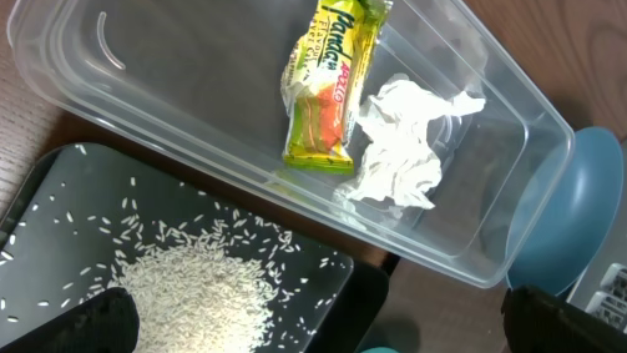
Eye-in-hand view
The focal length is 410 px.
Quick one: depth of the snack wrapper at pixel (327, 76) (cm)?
24.9 cm

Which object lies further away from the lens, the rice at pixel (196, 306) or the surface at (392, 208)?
the surface at (392, 208)

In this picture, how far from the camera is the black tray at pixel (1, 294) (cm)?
23.6 cm

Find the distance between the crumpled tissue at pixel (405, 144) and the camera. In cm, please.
30.1 cm

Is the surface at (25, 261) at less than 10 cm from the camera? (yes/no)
no

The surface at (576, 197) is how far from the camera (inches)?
19.4 in

